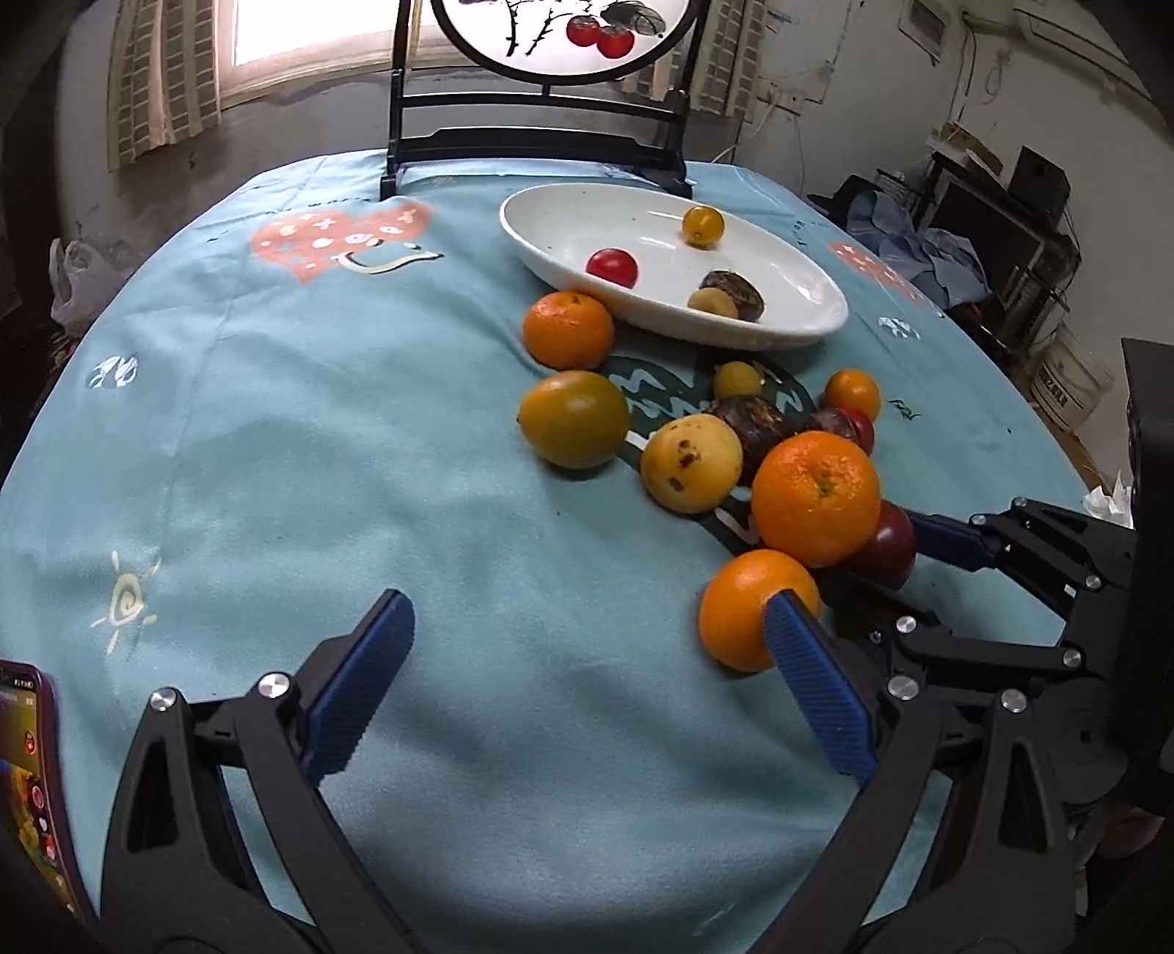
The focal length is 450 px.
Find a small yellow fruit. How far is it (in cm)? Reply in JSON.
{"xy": [690, 465], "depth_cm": 15.4}
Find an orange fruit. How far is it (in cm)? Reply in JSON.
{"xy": [817, 488], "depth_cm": 12.4}
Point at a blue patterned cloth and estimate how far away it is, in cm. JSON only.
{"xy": [279, 432], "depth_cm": 16.3}
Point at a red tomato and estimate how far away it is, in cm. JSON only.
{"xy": [609, 263], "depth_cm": 23.4}
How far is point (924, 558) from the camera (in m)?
0.173
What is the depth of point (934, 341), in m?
0.334
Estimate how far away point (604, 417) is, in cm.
16.5
